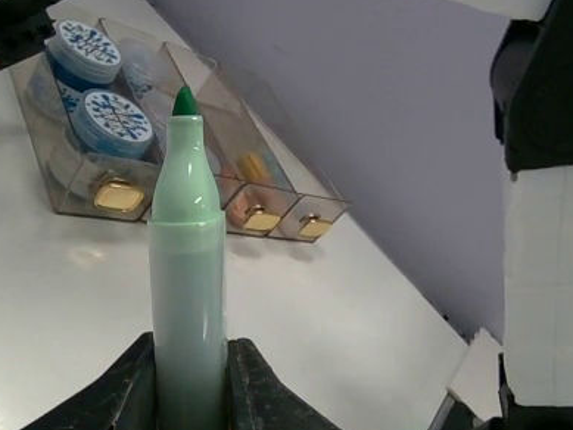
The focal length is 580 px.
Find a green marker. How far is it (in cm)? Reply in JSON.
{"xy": [187, 217], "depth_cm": 11.0}
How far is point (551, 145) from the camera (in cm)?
31.6
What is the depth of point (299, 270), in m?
0.600
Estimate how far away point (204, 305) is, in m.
0.116
